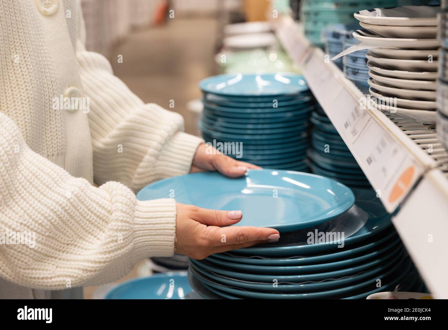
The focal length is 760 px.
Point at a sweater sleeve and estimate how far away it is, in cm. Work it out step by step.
Position in the image: (130, 129)
Edge pixels: (76, 47), (168, 176)
Size in the image = sqrt((168 - 76)^2 + (176 - 47)^2) = 158 px
Actual size: about 26.4 cm
Distance = focal length * actual size / size in the image = 760 * 26.4 / 158 = 127.0 cm
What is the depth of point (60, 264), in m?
0.961
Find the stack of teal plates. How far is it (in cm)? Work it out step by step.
Position in the image: (316, 261)
Edge pixels: (190, 281), (403, 247)
Size in the image = sqrt((403 - 190)^2 + (281 - 247)^2) = 216 px
Actual size: about 27.8 cm
Distance = focal length * actual size / size in the image = 760 * 27.8 / 216 = 97.8 cm
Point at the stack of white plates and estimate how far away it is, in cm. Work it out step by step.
Position in the image: (402, 59)
Edge pixels: (392, 8), (415, 119)
Size in the image = sqrt((415 - 392)^2 + (119 - 8)^2) = 113 px
Actual size: about 13.2 cm
Distance = focal length * actual size / size in the image = 760 * 13.2 / 113 = 88.8 cm
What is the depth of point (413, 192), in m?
0.772
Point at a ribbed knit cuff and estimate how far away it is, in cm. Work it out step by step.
Position in the image: (154, 228)
Edge pixels: (147, 257), (160, 199)
Size in the image = sqrt((160 - 147)^2 + (257 - 199)^2) = 59 px
Actual size: about 7.8 cm
Distance = focal length * actual size / size in the image = 760 * 7.8 / 59 = 100.5 cm
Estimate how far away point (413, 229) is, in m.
0.761
